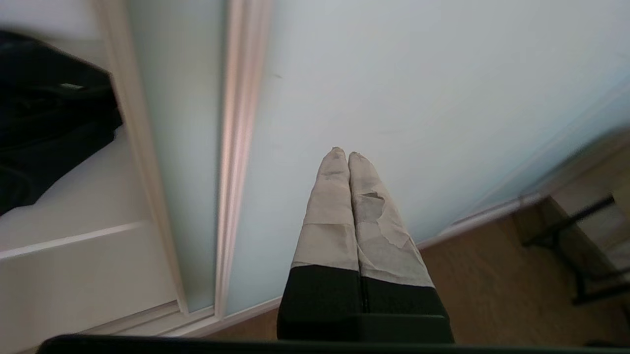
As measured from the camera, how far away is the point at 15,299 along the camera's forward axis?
2.620ft

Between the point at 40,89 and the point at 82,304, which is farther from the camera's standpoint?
the point at 82,304

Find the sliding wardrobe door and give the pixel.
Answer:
(393, 98)

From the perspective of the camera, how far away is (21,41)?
59.3cm

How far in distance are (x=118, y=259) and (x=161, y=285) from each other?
144 millimetres

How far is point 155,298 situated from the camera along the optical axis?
2.878ft

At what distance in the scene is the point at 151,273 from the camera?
35.63 inches

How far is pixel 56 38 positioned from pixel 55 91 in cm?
13.0

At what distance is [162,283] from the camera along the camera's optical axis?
900 millimetres

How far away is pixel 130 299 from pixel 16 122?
54.4cm

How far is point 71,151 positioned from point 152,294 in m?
0.54

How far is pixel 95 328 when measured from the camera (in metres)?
0.79

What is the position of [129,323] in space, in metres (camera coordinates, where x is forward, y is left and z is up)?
(0.825, 0.487, -0.386)

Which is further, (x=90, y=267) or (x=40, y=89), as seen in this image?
(x=90, y=267)

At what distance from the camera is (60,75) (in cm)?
61.1

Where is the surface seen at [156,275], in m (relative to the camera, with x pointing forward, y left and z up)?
(0.916, 0.461, -0.285)

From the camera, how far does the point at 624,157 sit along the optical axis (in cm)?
127.0

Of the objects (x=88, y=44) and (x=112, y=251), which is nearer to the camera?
(x=88, y=44)
